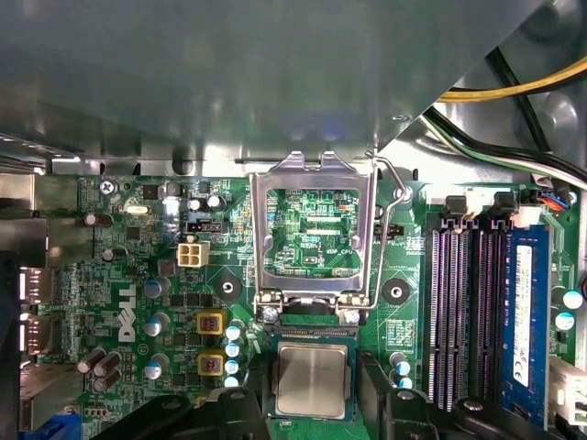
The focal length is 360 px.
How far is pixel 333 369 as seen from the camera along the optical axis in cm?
15.7

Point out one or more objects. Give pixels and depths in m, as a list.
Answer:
- cpu (312,378): 0.157 m
- green motherboard (138,276): 0.165 m

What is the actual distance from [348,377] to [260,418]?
72mm

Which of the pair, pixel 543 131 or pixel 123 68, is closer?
pixel 123 68

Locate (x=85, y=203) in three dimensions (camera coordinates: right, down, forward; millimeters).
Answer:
(-96, -10, 166)

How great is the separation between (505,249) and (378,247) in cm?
5.3

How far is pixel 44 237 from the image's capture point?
0.444ft

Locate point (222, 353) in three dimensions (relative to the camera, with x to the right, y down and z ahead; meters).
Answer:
(-0.031, 0.056, 0.158)

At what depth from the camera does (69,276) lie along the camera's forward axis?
166mm

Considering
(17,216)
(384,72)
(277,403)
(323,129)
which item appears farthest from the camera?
(277,403)

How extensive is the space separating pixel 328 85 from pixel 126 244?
0.131 metres

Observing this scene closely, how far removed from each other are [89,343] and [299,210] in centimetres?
11.5

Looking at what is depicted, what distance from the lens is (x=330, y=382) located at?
6.19 inches

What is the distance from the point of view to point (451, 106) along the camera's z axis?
170 mm

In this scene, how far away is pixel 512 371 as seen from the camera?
5.73 inches

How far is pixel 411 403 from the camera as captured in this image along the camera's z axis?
10.9cm

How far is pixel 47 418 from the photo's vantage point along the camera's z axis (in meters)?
0.143

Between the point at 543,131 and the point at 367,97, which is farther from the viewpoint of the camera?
the point at 543,131
